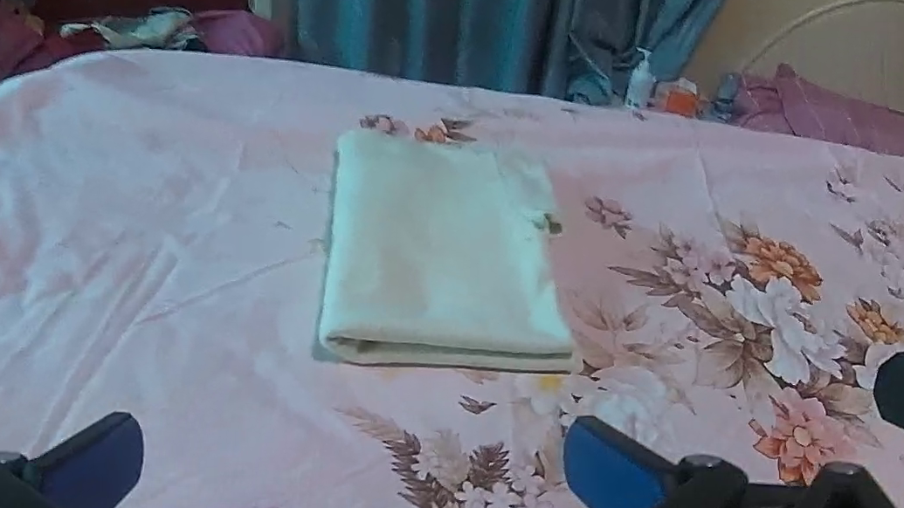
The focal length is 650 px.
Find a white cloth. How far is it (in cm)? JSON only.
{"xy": [438, 247], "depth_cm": 51.0}
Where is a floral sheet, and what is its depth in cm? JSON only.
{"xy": [112, 239], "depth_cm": 53.3}
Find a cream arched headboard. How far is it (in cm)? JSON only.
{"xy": [879, 18], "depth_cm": 145.3}
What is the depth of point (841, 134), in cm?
144.4
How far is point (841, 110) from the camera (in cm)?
154.4
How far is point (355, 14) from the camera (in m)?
1.750
